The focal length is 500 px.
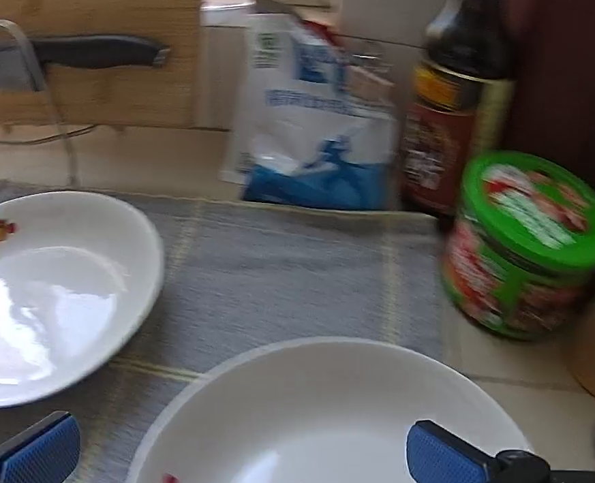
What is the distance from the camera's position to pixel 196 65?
367 mm

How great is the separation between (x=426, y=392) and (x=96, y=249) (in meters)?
0.223

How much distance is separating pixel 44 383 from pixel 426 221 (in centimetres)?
26.9

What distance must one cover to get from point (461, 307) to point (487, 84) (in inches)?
5.74

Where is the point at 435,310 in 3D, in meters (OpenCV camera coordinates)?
(0.088, 0.042, 0.313)

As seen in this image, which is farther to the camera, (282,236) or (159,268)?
(282,236)

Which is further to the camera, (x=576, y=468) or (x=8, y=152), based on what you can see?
(x=8, y=152)

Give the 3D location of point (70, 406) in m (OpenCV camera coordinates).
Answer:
(-0.117, 0.084, 0.234)

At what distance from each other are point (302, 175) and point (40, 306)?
19.8 centimetres

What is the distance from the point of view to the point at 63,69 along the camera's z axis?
0.365 m

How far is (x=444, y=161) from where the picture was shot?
34.4 cm

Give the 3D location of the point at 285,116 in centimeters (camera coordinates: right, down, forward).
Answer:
(-0.7, -9.2, 37.0)

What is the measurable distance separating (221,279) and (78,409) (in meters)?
0.124

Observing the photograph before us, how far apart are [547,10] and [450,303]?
210 millimetres

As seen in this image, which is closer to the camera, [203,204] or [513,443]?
[513,443]

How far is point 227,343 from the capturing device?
279 mm

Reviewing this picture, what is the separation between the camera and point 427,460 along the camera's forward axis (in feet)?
0.354

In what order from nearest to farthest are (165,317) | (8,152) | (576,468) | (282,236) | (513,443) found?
(513,443)
(576,468)
(165,317)
(282,236)
(8,152)

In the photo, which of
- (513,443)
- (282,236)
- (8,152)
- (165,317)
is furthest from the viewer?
(8,152)

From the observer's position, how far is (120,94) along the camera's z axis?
372mm

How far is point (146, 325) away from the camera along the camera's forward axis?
0.284m

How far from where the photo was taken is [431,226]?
0.359 m

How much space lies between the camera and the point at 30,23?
1.175 feet
